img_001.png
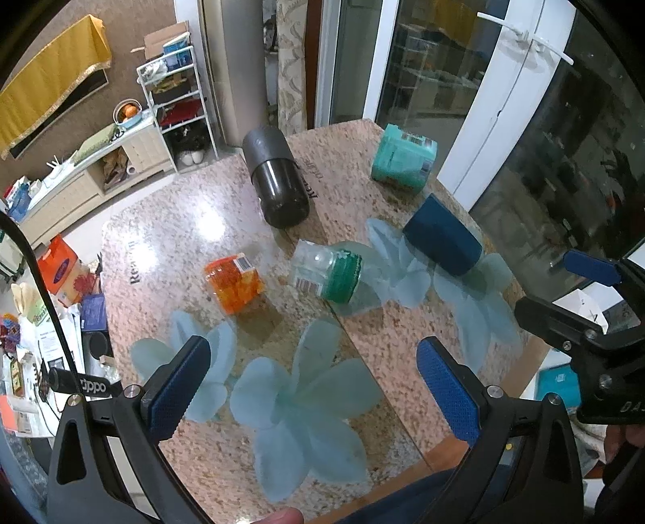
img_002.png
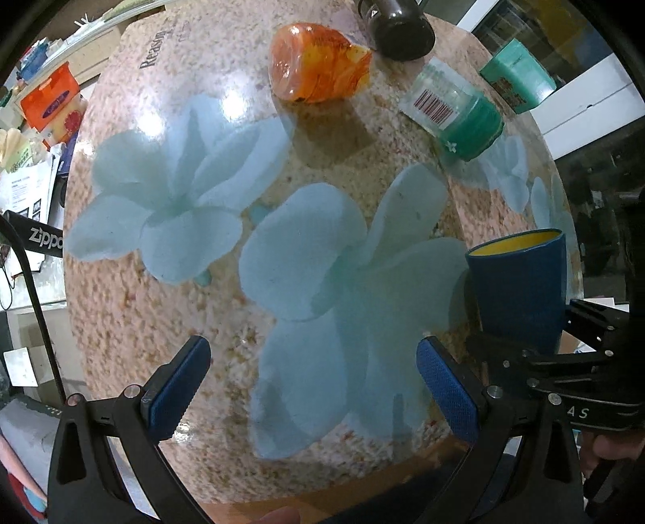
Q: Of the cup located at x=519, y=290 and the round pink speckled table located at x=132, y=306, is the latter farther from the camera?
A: Yes
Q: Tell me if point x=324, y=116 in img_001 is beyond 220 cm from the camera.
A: No
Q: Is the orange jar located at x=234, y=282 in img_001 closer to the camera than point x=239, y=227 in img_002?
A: No
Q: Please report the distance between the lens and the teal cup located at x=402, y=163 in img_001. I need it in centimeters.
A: Around 34.5 cm
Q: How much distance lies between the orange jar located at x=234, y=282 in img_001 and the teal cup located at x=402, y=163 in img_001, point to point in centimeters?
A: Around 29.9 cm
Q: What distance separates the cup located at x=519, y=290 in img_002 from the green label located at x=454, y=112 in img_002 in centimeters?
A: Around 13.1 cm
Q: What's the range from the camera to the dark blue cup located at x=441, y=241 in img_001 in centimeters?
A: Around 31.2 cm
